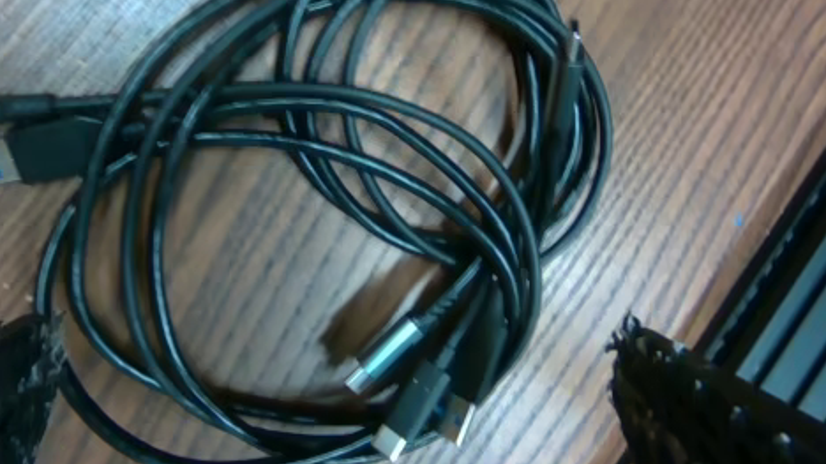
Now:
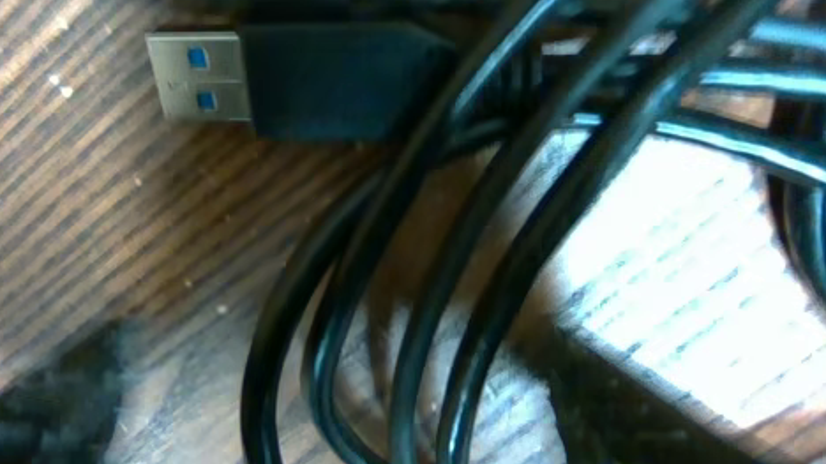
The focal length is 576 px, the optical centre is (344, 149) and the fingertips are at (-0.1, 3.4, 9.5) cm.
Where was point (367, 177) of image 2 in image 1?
[82, 192]
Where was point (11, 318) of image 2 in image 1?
out of view
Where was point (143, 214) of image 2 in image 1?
out of view
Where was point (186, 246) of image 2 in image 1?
[0, 263]
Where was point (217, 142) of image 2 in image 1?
[9, 198]
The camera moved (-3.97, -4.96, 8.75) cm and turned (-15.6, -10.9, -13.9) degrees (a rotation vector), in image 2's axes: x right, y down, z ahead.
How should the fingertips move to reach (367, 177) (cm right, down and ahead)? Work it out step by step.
Match in image 1: (82, 192)
Lens distortion: small
Without the rotation = (82, 192) rotated by (15.6, 10.9, 13.9) degrees = (215, -13)
Parallax in y = -13 - 177 = -190 px
Pixels from centre = -13 - 149 = -162 px
Depth = (focal length × move down - pixels from centre × move ahead) / parallax = (576 × (-4.96) - (-162) × 8.75) / (-190) = (-2856.96 - (-1417.5)) / (-190) = -1439.46 / (-190) = 7.6 cm
Right of the camera = (x - centre x) × depth / focal length = (367 - 344) × 7.6 / 576 = 0.3 cm
Down from the camera = (y - centre y) × depth / focal length = (177 - 149) × 7.6 / 576 = 0.4 cm
From the fingertips = (right, down, depth) - fingertips = (0.3, 0.4, 7.6) - (-0.1, 3.4, 9.5) = (0.4, -3.0, -1.9) cm
Is that point where the fingertips would close? no
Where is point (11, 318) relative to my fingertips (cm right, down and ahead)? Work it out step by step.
Match in image 1: out of view, so can't triangulate
Estimated depth ≈ 9.6 cm
Right of the camera = (x - centre x) × depth / focal length = (11 - 344) × 9.6 / 576 = -5.5 cm
Down from the camera = (y - centre y) × depth / focal length = (318 - 149) × 9.6 / 576 = 2.8 cm
From the fingertips = (right, down, depth) - fingertips = (-5.5, 2.8, 9.6) - (-0.1, 3.4, 9.5) = (-5.4, -0.6, 0.1) cm
Is that point where the fingertips would close? no
